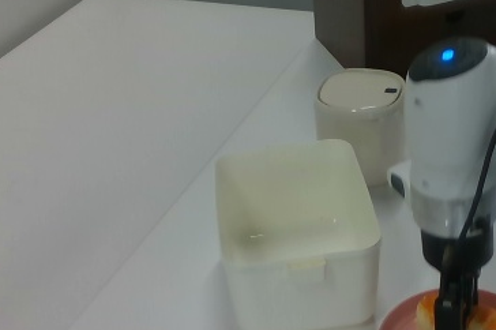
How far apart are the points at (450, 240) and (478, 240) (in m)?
0.030
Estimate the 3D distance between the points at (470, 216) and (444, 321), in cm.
12.2
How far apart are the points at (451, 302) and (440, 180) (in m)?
0.137
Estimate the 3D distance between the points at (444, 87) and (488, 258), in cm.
21.5
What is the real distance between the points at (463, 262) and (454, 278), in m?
0.024
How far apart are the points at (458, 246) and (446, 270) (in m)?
0.037
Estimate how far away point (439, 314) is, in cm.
84.2
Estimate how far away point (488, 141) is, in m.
0.753
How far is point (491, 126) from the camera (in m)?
0.747
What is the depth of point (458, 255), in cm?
83.0
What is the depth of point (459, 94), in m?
0.716
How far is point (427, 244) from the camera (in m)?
0.846
